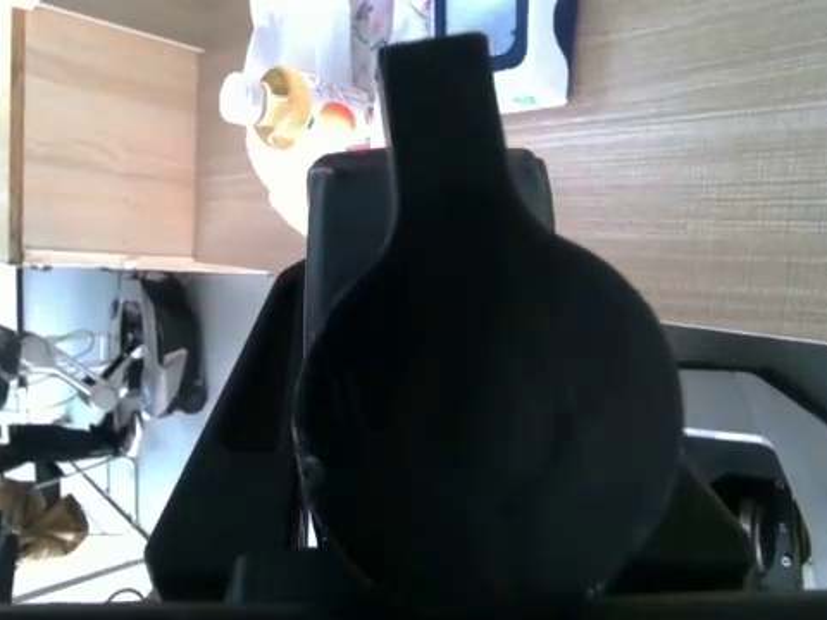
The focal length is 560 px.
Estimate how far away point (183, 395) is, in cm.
228.5
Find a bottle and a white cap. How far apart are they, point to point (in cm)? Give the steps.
Bottle: at (297, 109), depth ≈ 47.5 cm
White cap: at (243, 92), depth ≈ 45.7 cm
Difference across the image ≈ 4.2 cm
Depth difference = 47.5 − 45.7 = 1.8 cm
Total distance = √(difference across the image² + depth difference²) = √(4.2² + 1.8²) = 4.6 cm
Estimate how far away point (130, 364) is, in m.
2.37
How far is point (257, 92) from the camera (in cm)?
46.3
